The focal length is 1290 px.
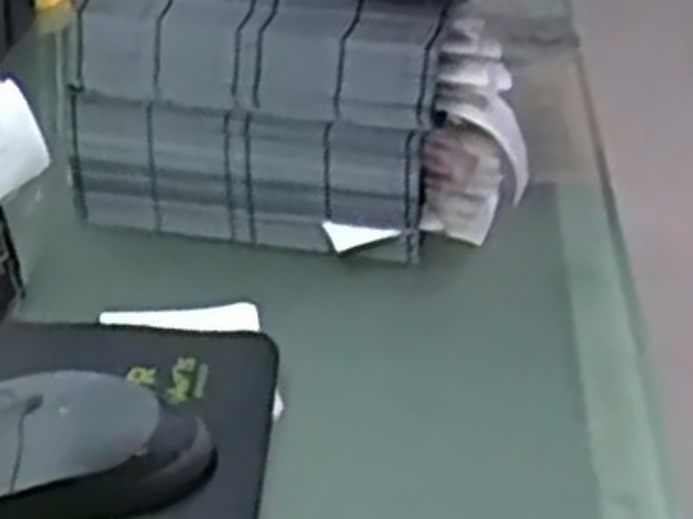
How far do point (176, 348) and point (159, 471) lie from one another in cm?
9.2

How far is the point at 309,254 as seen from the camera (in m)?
0.626

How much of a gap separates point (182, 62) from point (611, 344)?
9.00 inches

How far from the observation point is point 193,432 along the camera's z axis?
468mm

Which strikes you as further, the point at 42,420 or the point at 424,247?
the point at 424,247

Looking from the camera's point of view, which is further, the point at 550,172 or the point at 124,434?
the point at 550,172

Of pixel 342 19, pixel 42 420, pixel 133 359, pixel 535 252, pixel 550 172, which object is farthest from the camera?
pixel 550 172

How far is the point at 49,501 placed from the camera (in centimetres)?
42.4

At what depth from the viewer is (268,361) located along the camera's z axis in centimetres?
53.3

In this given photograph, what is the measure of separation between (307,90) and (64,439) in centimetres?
22.9

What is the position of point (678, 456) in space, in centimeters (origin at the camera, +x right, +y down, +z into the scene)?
(49.6, 29.5, 201.5)

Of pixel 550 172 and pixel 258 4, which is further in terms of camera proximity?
pixel 550 172

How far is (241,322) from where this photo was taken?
0.551 meters

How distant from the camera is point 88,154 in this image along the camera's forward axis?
61.4 cm

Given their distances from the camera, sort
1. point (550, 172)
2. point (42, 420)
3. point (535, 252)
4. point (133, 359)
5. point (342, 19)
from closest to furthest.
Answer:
point (42, 420) < point (133, 359) < point (342, 19) < point (535, 252) < point (550, 172)

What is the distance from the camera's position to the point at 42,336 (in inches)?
21.13

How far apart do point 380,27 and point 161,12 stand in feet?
0.324

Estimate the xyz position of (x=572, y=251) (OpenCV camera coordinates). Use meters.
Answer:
(0.109, -0.004, 0.641)

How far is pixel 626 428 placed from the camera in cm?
51.4

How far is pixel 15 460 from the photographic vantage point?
1.379ft

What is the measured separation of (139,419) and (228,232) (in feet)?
0.623

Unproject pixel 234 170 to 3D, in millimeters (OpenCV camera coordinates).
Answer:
(-53, -42, 613)

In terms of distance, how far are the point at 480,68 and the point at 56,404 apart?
280 mm
